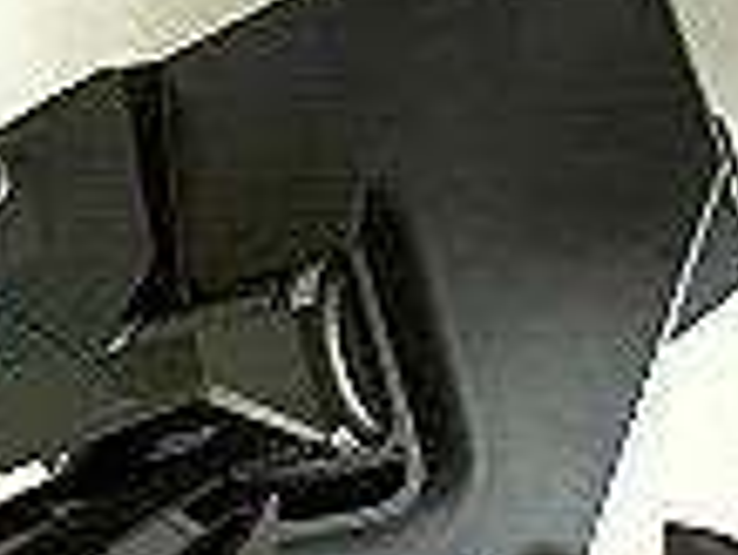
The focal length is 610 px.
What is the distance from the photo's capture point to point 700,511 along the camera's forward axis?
62.5 centimetres

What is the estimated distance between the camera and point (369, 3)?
44.5 centimetres

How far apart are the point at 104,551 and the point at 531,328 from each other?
26.8 cm

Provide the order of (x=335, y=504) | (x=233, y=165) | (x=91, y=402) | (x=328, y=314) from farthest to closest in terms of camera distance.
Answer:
1. (x=233, y=165)
2. (x=335, y=504)
3. (x=328, y=314)
4. (x=91, y=402)

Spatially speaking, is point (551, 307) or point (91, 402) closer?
point (91, 402)

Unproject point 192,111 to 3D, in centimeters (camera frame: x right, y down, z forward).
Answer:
(-16.1, -15.3, 55.9)

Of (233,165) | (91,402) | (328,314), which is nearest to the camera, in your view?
(91,402)

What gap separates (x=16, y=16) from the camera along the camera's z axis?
3.023ft

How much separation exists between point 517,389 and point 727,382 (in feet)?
1.135

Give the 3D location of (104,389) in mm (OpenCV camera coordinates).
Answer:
(-103, 44, 240)

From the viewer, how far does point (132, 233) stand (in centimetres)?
52.7

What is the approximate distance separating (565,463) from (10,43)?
98.7 cm

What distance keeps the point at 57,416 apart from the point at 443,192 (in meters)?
0.276

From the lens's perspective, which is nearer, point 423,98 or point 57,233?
point 423,98

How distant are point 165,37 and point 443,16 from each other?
54.6 centimetres

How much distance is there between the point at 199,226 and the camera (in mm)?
538

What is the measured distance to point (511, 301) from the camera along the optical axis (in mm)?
397

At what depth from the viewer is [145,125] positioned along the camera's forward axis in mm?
548

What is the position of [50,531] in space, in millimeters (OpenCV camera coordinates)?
(-119, 95, 230)

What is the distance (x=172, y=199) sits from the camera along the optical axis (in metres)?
0.546

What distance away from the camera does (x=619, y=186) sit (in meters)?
0.385

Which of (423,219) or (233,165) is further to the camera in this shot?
(233,165)

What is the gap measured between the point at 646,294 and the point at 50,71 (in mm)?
895
